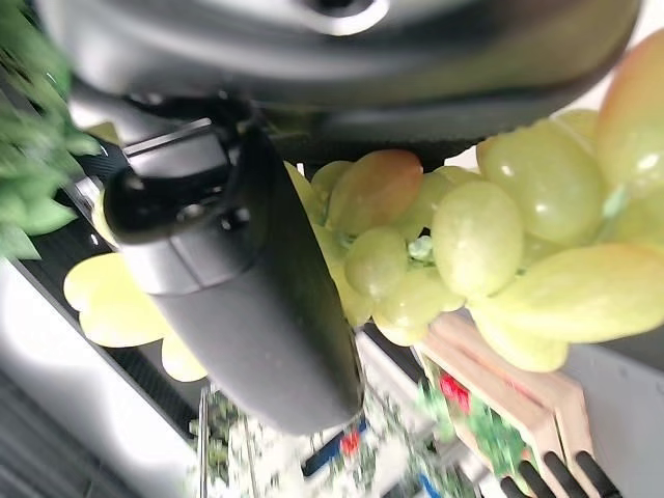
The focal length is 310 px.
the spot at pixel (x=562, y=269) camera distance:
8 centimeters
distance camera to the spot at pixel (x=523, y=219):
8 centimeters
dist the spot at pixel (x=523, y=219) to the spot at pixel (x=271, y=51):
7 centimeters
